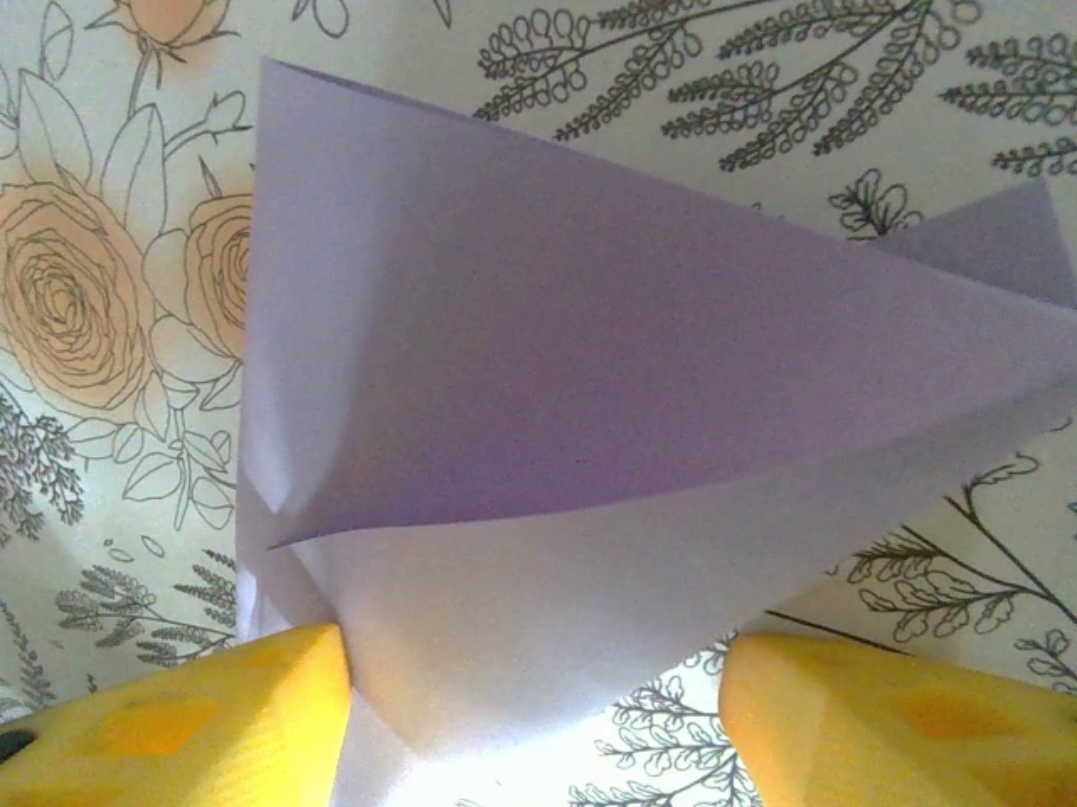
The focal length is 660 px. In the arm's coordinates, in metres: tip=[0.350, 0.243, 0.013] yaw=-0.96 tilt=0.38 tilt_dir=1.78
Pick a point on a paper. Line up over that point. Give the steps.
Paper: pixel (599, 402)
Going straight down, the gripper lands at: (551, 653)
Gap right in the picture ≈ 0.008 m
Gap up in the picture ≈ 0.039 m
Picture right, in the arm's axes = (cos(yaw), sin(yaw)) = (cos(-0.96), sin(-0.96)) = (0.574, -0.819)
Picture up, in the arm's axes = (-sin(yaw), cos(yaw)) = (0.819, 0.574)
Move = gap right * picture right + gap up * picture up = 0.008 * (0.574, -0.819) + 0.039 * (0.819, 0.574) = (0.037, 0.016) m
Target = tip + move = (0.350, 0.243) + (0.037, 0.016) = (0.387, 0.259) m
Distance to move = sqrt(0.037^2 + 0.016^2) = 0.040 m
Lined up before moving (within 0.02 m)? 0.040 >= 0.02, so no
